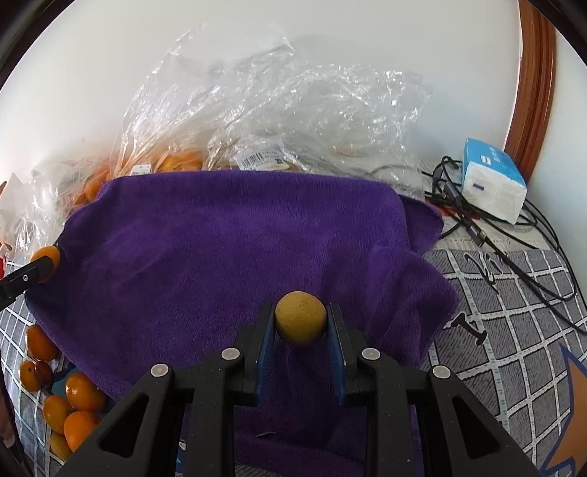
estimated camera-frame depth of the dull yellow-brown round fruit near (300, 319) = 10.0 cm
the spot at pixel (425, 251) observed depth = 17.6 cm
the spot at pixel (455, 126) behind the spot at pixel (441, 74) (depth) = 5.3 cm
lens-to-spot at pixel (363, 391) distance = 6.0 cm
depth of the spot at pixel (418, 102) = 22.6 cm
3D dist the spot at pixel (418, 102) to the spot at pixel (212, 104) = 26.7 cm
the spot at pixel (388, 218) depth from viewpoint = 16.8 cm
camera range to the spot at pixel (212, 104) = 26.8 cm
